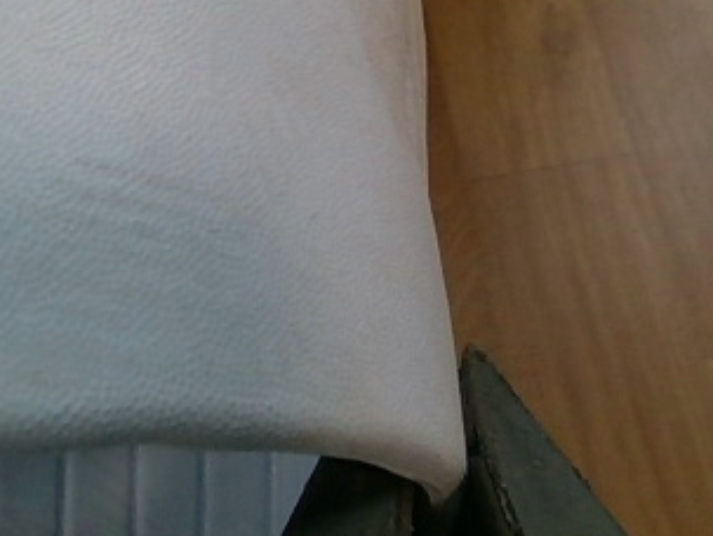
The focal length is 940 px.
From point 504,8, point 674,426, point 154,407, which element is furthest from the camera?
point 504,8

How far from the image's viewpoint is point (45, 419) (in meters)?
0.061

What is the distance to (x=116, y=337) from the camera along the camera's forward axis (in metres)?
0.064

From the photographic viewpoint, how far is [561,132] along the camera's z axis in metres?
0.611

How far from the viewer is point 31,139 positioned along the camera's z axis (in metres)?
0.064

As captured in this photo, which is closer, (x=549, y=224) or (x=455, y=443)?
(x=455, y=443)

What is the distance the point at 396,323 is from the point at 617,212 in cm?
52.6

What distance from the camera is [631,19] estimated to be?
0.639 metres

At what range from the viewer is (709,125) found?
1.957 ft

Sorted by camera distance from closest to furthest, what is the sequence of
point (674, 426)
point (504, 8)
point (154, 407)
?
point (154, 407), point (674, 426), point (504, 8)

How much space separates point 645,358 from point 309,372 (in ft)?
1.638

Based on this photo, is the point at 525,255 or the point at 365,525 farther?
the point at 525,255

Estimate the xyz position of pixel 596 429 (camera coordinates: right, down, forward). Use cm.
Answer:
(13.2, 8.8, 52.7)

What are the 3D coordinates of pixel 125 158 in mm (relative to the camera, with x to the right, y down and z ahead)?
(-16, -8, 66)

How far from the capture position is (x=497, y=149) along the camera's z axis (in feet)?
2.008

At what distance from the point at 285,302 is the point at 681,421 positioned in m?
0.493

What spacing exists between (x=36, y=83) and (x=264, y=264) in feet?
0.069

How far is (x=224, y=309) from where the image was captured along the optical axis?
0.223 feet

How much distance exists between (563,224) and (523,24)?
0.161 m

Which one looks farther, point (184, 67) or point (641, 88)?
point (641, 88)

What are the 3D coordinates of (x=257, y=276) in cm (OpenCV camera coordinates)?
(-0.7, 0.1, 7.0)

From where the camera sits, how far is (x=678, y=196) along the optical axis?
1.901ft

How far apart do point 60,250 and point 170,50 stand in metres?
0.018
